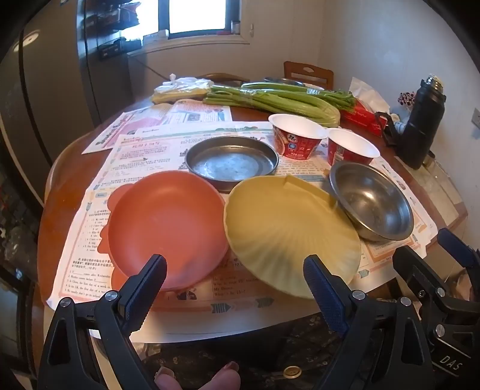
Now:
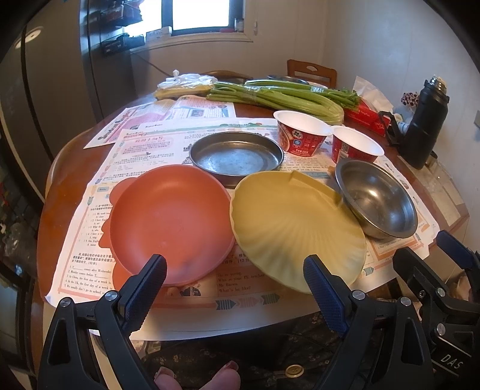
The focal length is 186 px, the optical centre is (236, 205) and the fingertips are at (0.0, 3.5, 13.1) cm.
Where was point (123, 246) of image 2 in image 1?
[121, 251]
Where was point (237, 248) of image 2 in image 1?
[231, 253]
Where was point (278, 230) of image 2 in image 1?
[272, 235]
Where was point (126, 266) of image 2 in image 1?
[124, 271]
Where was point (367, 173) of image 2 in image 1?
[363, 175]
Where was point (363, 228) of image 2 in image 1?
[358, 231]
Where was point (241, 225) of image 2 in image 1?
[235, 230]
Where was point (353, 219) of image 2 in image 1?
[347, 222]
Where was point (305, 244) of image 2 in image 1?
[300, 247]
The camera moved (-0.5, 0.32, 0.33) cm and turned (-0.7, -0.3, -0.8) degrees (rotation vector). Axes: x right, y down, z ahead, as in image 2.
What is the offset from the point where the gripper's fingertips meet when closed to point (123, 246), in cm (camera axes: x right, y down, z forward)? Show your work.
In image 1: (121, 251)
Lens distortion: too large to triangulate
Depth by eye ~ 15.6 cm
Right of the camera ~ -11.2 cm
Down from the camera ~ 4.1 cm
Offset = (right, down, depth) - fingertips = (-11.2, 4.1, 15.6) - (0.0, 3.5, 13.1) = (-11.2, 0.6, 2.5) cm
Between the fingers? no
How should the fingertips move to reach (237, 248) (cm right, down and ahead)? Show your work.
In image 1: (231, 253)
Lens distortion: small
With the camera's turn undone = (231, 253) rotated by (0.7, 0.3, 0.8) degrees = (231, 251)
Disparity in x = 231 - 237 = -6 px, too small to triangulate
Depth by eye ~ 18.2 cm
Right of the camera = (x - centre x) * depth / focal length = (237 - 236) * 18.2 / 186 = 0.1 cm
Down from the camera = (y - centre y) * depth / focal length = (248 - 205) * 18.2 / 186 = 4.2 cm
Offset = (right, down, depth) - fingertips = (0.1, 4.2, 18.2) - (0.0, 3.5, 13.1) = (0.1, 0.7, 5.1) cm
Between the fingers? no
